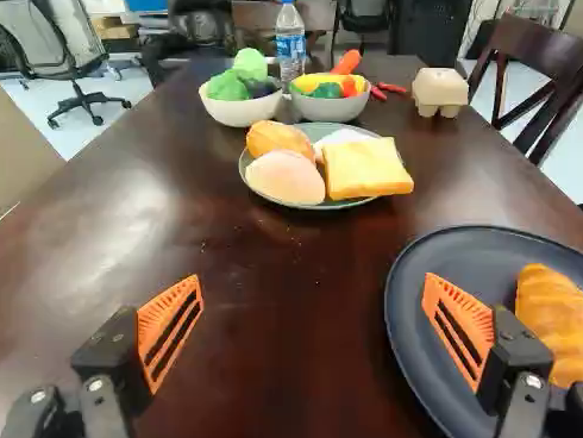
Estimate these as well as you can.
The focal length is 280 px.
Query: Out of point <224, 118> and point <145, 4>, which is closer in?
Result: point <224, 118>
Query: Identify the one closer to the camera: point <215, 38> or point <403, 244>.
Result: point <403, 244>
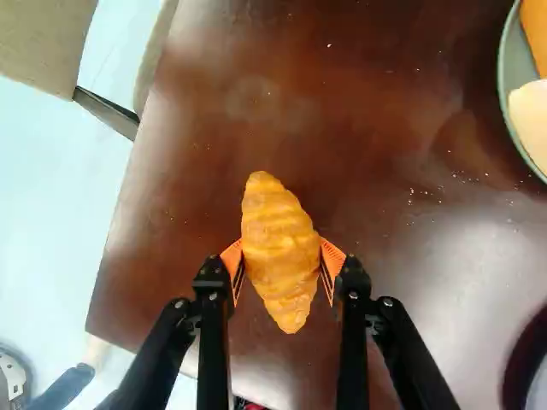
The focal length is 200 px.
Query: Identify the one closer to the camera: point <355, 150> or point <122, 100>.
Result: point <355, 150>
